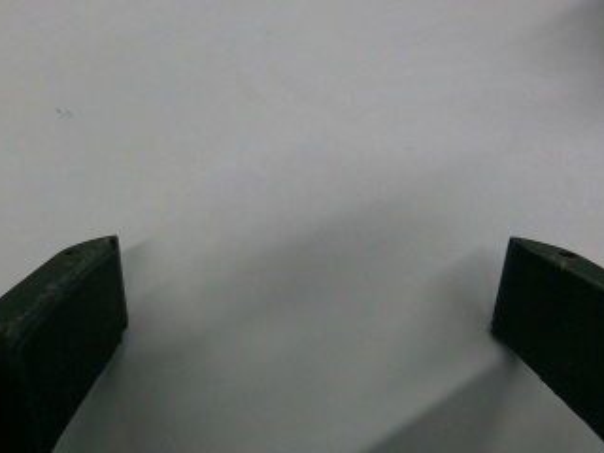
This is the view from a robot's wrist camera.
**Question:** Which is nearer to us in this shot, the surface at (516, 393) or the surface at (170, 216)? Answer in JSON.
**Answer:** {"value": "surface at (516, 393)"}

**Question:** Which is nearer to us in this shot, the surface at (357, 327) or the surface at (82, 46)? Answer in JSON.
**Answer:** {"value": "surface at (357, 327)"}

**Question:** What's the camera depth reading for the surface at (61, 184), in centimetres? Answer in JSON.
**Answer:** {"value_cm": 12.1}

